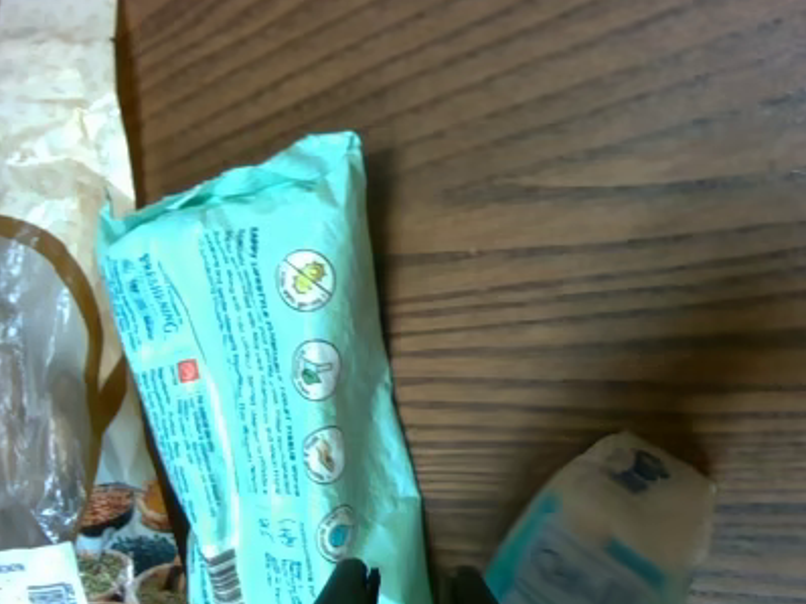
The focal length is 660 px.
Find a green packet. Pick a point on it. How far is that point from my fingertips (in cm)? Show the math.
Where the fingertips would meet: pixel (426, 596), depth: about 9.5 cm
Green packet: pixel (237, 268), depth: about 14.4 cm
Forward = object depth - fingertip depth = 14.4 - 9.5 = 4.9 cm
Right of the fingertips: about -4.1 cm
Down from the fingertips: about -5.4 cm
Distance = sqrt(forward^2 + right^2 + down^2) = sqrt(4.9^2 + (-4.1)^2 + (-5.4)^2) = 8.4 cm
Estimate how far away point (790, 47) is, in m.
0.121
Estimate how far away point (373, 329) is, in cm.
15.6
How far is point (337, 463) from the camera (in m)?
0.145
